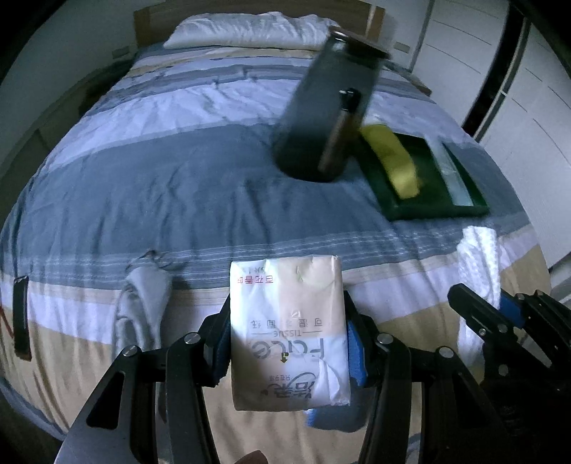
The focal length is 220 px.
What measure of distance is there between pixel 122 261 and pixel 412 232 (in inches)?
16.62

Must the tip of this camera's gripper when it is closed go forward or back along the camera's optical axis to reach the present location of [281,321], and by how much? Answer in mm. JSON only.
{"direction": "back", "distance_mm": 45}

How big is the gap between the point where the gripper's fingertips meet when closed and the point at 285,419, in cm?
15.5

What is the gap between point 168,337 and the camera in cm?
20.2

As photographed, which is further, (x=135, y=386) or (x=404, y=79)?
(x=404, y=79)

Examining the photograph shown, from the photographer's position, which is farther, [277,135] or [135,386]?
[277,135]

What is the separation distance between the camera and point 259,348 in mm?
82

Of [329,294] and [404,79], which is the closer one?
[329,294]

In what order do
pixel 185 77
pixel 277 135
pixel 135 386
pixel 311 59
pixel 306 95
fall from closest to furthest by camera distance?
1. pixel 135 386
2. pixel 306 95
3. pixel 277 135
4. pixel 185 77
5. pixel 311 59

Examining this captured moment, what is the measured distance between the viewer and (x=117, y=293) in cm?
21.4

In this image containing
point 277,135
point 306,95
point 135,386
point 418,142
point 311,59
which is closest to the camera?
point 135,386

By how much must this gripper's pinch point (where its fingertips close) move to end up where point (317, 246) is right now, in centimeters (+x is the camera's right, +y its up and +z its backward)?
(3.9, 2.9, -14.5)

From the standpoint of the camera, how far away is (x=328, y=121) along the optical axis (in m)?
0.245

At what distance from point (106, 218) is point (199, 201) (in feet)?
0.547

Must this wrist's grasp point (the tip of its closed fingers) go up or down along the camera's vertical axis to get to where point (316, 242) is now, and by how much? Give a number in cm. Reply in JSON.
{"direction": "up", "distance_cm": 3.3}

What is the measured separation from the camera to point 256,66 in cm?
67.1

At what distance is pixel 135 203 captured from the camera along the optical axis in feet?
0.930

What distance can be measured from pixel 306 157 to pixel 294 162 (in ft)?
0.072

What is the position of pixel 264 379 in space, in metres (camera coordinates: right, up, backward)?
(-0.009, -0.056, -0.077)

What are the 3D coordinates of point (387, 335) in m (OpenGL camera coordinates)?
(0.041, -0.038, -0.077)

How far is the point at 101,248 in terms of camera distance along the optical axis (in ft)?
0.781

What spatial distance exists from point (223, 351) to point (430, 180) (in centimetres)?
47.2

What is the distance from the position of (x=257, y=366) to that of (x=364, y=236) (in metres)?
0.248

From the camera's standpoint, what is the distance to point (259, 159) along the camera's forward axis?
34.8 centimetres

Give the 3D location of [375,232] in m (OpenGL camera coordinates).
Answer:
(0.126, 0.013, -0.295)

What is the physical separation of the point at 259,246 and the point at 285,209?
0.067 m

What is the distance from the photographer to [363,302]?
0.797 feet
